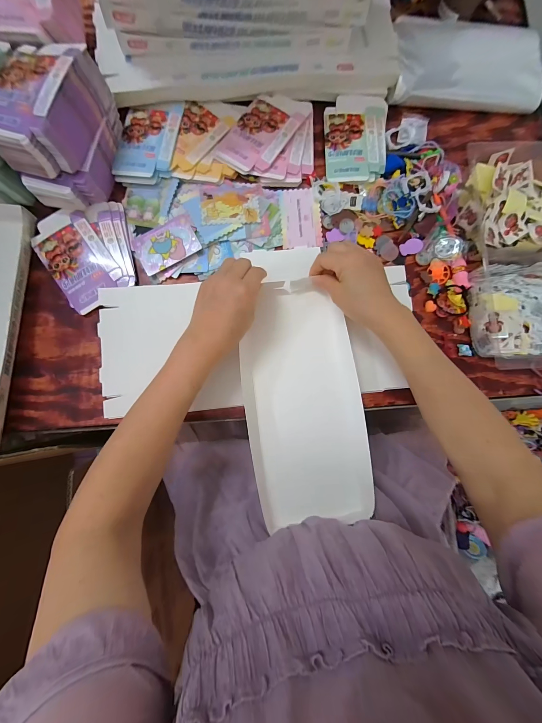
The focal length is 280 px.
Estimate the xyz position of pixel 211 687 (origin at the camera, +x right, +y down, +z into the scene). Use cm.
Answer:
(-3.6, 19.8, 16.7)

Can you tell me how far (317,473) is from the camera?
0.37m

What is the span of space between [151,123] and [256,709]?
25.39 inches

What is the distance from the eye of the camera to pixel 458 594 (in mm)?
199

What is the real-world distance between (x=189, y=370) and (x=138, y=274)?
200 millimetres

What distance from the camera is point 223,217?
0.41 m

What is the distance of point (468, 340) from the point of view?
41.8cm

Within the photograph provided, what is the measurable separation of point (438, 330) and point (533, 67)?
46.9 centimetres

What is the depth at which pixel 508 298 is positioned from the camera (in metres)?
0.39

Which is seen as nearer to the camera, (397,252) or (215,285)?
(215,285)

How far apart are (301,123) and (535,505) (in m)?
0.57

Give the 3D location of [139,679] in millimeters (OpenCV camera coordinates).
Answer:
(-86, 206, 179)

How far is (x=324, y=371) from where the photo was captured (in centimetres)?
38.3

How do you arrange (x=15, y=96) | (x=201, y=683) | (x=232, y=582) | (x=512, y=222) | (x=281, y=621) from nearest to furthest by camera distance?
(x=201, y=683) < (x=281, y=621) < (x=232, y=582) < (x=15, y=96) < (x=512, y=222)

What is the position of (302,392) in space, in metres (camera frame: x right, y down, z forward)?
(0.044, 0.043, 0.387)

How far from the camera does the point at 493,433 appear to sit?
29.5 cm

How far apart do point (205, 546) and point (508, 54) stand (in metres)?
0.93

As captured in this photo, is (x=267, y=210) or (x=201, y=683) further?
(x=267, y=210)

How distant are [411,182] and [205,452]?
1.769ft

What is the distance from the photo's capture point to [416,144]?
442mm

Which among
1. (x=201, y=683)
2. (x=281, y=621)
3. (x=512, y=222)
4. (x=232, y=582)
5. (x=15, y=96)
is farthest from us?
(x=512, y=222)

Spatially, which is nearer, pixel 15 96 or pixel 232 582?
pixel 232 582

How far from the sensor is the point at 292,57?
0.40 metres
